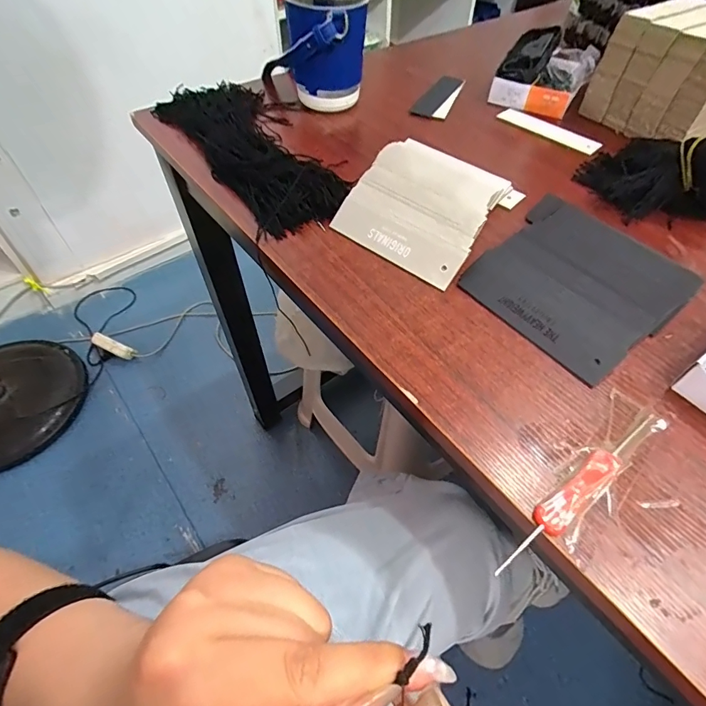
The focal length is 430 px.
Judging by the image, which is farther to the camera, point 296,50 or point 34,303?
point 34,303

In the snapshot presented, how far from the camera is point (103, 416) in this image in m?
1.069

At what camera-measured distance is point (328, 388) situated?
3.628ft

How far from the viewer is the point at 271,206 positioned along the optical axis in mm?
396

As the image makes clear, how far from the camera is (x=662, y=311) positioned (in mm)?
316

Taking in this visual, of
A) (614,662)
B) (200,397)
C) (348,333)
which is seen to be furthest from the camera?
(200,397)

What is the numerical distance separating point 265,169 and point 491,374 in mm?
286

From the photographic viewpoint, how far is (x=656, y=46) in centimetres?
46.5

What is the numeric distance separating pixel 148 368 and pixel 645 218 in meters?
1.162

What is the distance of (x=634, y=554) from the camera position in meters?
0.225

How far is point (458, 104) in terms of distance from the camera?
56.9 cm

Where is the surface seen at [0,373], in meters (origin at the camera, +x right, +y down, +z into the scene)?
(-0.911, 0.053, 1.109)

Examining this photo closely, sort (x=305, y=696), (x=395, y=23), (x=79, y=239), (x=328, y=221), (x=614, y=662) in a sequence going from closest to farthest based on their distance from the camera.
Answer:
(x=305, y=696), (x=328, y=221), (x=614, y=662), (x=79, y=239), (x=395, y=23)

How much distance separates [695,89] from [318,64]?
40.8cm

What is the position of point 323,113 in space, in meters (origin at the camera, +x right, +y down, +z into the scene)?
(-0.038, -0.309, 0.552)

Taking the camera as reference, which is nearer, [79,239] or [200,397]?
[200,397]

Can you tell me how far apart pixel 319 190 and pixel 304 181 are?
0.017 m

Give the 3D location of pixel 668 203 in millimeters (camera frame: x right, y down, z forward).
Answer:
(308, -146, 418)

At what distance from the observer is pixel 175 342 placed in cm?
125.0

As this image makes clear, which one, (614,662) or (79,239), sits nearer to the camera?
(614,662)

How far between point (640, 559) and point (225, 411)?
0.995m

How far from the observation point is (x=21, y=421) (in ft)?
3.416

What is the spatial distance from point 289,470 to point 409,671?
3.059 ft
